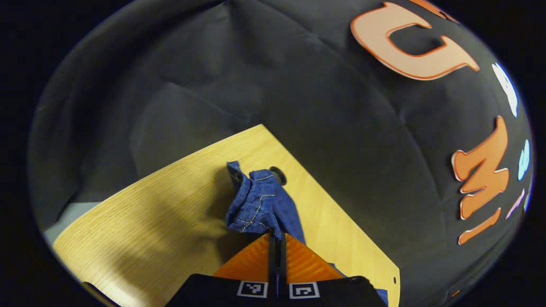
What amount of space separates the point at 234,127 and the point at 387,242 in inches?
31.91

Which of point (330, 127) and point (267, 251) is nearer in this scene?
point (267, 251)

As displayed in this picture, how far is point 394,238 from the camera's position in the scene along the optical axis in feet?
1.563

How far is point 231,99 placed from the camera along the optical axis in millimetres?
471

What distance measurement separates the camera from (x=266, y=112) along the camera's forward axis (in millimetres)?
484

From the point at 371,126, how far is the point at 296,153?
0.254m

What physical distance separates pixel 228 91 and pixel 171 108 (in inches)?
8.32

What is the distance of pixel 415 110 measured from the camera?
12.09 inches

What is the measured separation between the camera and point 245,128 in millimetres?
528

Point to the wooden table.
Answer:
[152,225]

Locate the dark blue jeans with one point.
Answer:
(257,203)

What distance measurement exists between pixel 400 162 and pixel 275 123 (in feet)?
1.296

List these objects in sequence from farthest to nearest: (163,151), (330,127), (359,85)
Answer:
1. (163,151)
2. (330,127)
3. (359,85)

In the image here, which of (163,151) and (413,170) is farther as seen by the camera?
(163,151)

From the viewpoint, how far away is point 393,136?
1.209 feet

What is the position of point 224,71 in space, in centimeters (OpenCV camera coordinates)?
(-13.9, -26.6, 41.5)

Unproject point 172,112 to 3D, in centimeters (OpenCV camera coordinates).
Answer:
(-34.1, -16.3, 48.8)

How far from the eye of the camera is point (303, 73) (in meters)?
0.394

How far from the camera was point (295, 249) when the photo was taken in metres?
0.104
